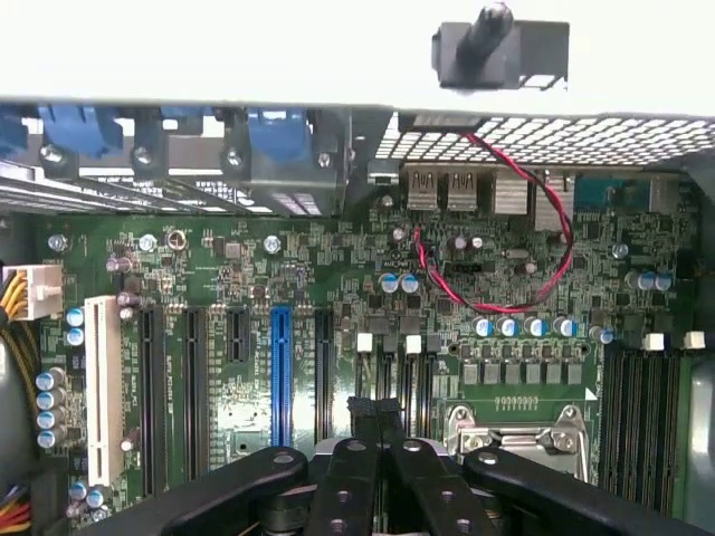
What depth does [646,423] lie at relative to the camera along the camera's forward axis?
0.221 m

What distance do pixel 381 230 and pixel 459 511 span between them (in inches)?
5.91

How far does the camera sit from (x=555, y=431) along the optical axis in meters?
0.217

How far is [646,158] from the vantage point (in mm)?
163

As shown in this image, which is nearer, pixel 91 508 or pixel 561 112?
pixel 561 112

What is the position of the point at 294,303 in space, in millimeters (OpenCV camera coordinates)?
(-30, 15, 213)

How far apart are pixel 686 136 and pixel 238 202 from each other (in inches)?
5.78

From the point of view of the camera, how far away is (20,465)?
0.202 meters

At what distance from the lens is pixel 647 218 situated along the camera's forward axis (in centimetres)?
21.9

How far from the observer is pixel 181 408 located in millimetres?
213

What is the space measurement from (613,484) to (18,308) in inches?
11.43

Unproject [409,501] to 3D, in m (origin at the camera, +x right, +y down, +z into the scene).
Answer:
(0.010, 0.045, 0.086)

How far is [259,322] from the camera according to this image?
21.3 cm

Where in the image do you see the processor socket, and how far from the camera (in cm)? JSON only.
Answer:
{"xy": [516, 429], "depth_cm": 21.6}

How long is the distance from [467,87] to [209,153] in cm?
6.5

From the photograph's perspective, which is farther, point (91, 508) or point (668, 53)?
point (91, 508)

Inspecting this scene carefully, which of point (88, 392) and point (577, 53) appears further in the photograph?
point (88, 392)

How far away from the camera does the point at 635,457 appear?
0.222 meters
